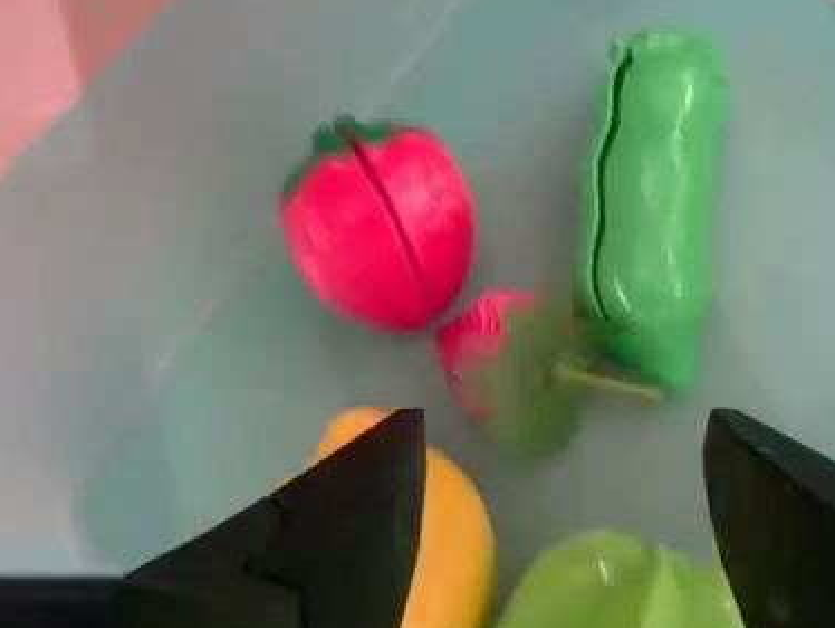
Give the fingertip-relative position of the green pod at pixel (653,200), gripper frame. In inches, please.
Seen from the gripper's frame, the fingertips reach the green pod at pixel (653,200) by moving 0.9 in to the right, 1.0 in up and 2.4 in forward.

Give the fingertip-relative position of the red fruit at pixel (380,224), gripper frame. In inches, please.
Seen from the gripper's frame, the fingertips reach the red fruit at pixel (380,224) by moving 1.4 in to the left, 0.9 in up and 1.9 in forward.

